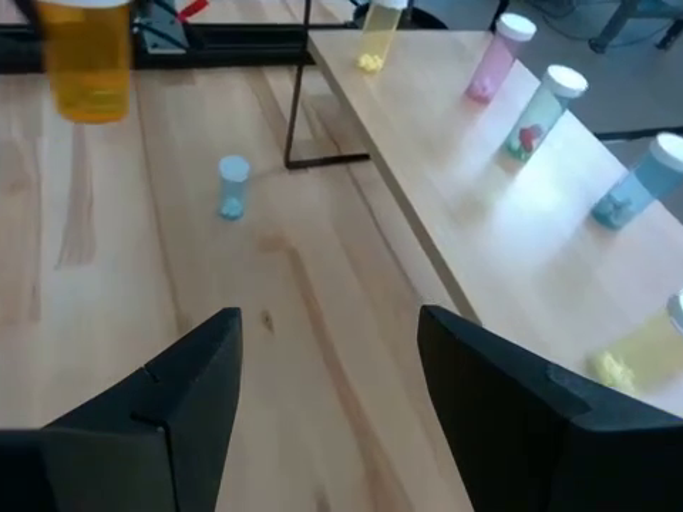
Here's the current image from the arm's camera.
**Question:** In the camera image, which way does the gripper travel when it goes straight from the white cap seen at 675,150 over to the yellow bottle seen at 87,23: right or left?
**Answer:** left

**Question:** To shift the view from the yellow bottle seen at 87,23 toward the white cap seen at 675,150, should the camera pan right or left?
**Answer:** right

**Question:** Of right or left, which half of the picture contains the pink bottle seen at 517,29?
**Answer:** right

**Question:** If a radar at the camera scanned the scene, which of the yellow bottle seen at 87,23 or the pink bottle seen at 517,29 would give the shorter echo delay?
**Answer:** the yellow bottle

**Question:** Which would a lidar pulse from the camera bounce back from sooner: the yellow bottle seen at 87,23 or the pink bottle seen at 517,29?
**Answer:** the yellow bottle

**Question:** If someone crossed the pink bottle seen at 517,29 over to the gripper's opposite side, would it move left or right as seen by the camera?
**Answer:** left

